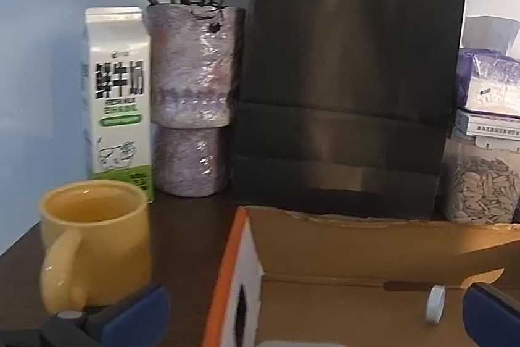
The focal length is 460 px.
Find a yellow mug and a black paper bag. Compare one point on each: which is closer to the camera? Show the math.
Yellow mug: at (85, 275), depth ≈ 31.8 cm
Black paper bag: at (352, 38), depth ≈ 52.5 cm
Depths: 31.8 < 52.5
Answer: yellow mug
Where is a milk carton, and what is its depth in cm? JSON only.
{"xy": [116, 38], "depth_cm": 46.3}
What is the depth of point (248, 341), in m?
0.30
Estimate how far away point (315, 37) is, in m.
0.53
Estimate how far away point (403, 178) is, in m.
0.56
